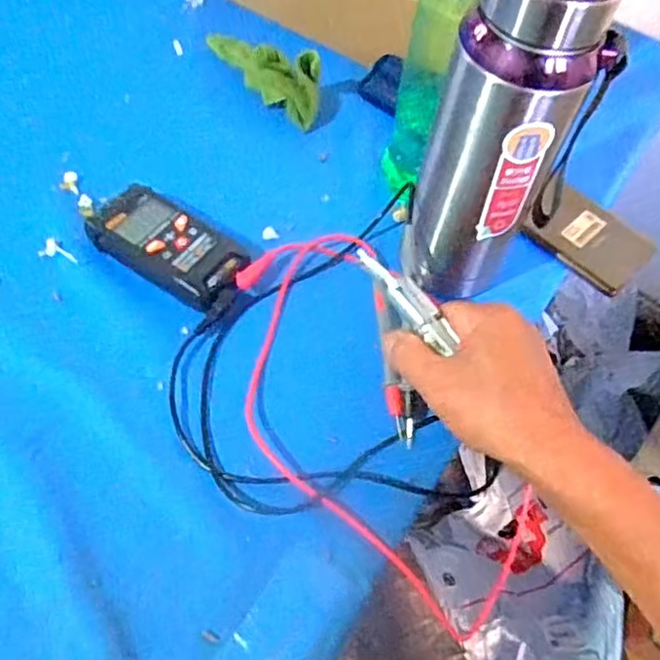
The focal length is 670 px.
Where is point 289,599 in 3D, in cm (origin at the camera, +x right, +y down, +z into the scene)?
(-2.3, 15.3, 38.0)

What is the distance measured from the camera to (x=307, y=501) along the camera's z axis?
40.6cm

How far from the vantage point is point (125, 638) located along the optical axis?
358mm

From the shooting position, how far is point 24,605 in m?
0.366

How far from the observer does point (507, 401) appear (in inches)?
14.15

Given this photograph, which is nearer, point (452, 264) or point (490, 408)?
point (490, 408)

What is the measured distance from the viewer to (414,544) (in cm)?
95.5

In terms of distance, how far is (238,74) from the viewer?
613 mm

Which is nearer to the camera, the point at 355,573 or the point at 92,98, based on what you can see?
the point at 355,573

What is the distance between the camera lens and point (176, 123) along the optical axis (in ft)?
1.906

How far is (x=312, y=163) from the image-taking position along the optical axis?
57.3 cm

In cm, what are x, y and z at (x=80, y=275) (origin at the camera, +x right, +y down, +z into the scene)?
(-18.0, -4.0, 48.2)

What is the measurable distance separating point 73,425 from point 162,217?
6.41 inches

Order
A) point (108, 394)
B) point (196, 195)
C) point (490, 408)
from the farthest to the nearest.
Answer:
point (196, 195), point (108, 394), point (490, 408)

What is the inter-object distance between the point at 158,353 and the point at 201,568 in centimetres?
14.7

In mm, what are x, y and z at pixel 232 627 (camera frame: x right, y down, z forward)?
(-54, 164, 369)

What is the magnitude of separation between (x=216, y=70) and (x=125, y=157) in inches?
5.25

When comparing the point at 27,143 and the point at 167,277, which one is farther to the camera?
the point at 27,143

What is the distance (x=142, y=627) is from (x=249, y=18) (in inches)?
21.55

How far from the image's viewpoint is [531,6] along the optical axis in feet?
1.095

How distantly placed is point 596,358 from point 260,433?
0.656 meters

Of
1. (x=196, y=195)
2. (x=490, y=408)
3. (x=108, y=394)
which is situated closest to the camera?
(x=490, y=408)

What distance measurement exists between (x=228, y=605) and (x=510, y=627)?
0.640 m
